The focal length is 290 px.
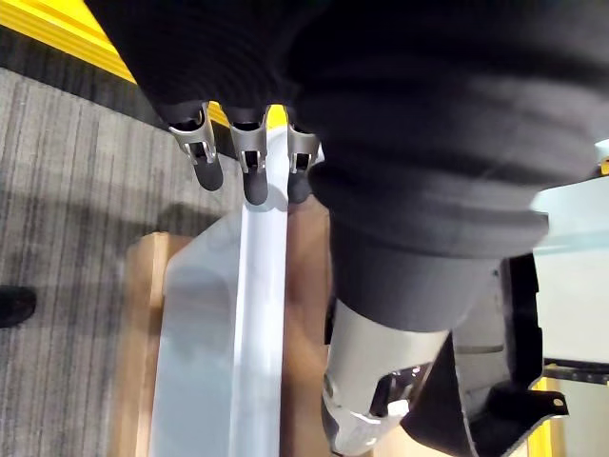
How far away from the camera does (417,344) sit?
0.231 ft

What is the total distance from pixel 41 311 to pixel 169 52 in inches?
25.60

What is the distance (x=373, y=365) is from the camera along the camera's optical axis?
0.08 meters

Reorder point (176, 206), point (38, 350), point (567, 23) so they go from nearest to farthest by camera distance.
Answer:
point (567, 23)
point (38, 350)
point (176, 206)

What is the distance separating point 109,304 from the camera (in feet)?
1.92

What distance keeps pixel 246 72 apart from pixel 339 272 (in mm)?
55

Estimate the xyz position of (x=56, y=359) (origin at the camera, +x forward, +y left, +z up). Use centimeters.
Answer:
(51.6, 45.9, -21.7)

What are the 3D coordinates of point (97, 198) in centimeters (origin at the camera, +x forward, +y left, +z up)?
(57.9, 43.0, 7.9)

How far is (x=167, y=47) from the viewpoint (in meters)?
0.07

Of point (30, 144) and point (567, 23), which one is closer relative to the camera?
point (567, 23)

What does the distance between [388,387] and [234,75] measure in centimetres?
9.1

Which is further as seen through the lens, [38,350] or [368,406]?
[38,350]

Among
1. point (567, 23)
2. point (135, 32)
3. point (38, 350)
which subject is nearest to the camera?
point (567, 23)

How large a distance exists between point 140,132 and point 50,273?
33.9cm

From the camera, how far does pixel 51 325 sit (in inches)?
20.31

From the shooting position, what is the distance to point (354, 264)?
6.9 centimetres

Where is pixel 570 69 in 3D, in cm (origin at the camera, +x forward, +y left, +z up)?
(4.3, -3.9, 2.6)

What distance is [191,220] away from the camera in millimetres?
695

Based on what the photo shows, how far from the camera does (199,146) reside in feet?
0.47

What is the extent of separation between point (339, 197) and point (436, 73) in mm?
28

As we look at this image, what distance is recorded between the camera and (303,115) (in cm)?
6.4

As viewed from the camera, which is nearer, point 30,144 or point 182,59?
point 182,59

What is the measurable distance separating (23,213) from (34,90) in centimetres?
24.5
